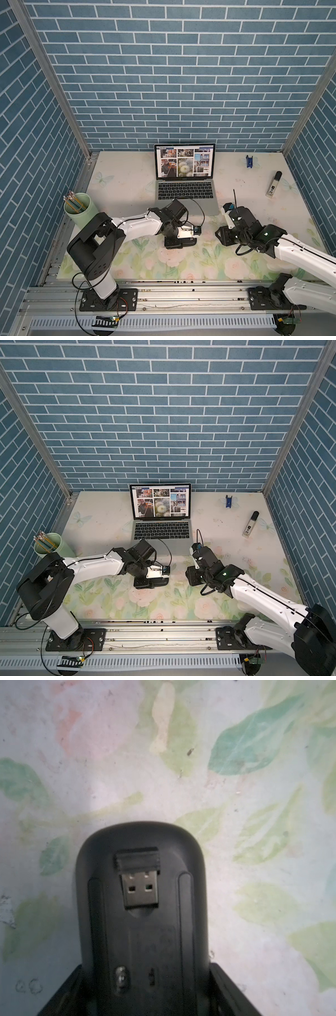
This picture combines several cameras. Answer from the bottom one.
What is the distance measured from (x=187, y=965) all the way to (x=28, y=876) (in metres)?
0.085

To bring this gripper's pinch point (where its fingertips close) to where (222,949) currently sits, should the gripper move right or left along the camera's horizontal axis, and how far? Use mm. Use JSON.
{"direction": "right", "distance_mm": 37}

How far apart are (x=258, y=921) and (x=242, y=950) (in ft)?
0.051

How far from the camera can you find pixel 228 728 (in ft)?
0.308

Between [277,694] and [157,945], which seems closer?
[157,945]

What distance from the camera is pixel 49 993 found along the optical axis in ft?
0.295

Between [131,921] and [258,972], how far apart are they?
0.073 m

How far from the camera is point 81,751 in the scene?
3.51 inches

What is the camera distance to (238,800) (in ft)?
0.312

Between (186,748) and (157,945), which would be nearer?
(157,945)

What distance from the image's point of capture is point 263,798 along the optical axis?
9.6 cm

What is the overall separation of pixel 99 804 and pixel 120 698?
0.154 feet

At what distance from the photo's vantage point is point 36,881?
0.089 metres

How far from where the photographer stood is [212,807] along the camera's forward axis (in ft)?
0.309

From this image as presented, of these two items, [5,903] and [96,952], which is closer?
[96,952]

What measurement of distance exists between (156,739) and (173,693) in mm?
20

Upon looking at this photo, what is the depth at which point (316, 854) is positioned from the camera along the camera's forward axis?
0.322 feet

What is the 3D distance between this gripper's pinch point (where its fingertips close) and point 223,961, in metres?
0.038

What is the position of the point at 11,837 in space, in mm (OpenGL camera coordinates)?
(-79, 5, -87)

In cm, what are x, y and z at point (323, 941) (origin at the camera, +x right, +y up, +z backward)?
(7.6, -4.4, -9.9)

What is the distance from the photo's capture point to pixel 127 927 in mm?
69

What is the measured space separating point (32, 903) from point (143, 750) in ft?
0.296

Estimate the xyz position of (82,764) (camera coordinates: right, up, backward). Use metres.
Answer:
(-0.042, 0.037, -0.089)

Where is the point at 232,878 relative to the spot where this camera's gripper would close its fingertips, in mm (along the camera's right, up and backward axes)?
(41, 41, -4)
